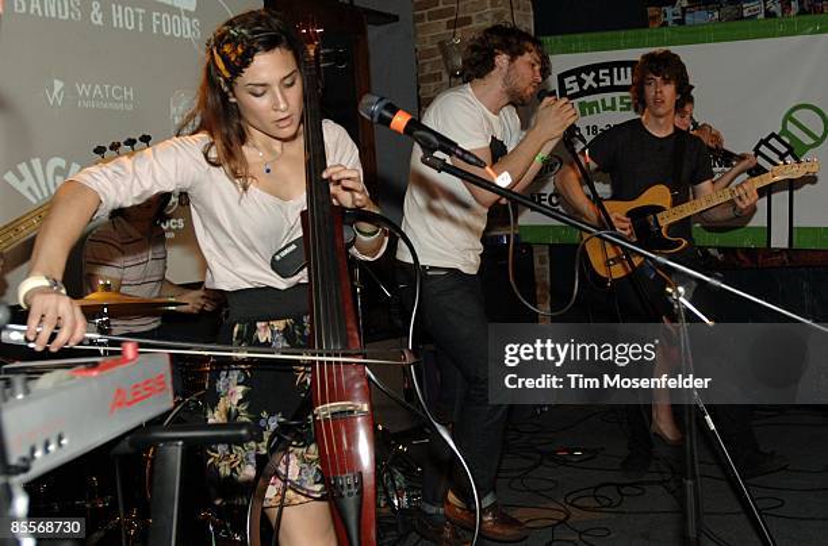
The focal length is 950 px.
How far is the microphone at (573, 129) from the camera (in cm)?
319.5
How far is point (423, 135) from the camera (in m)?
1.784
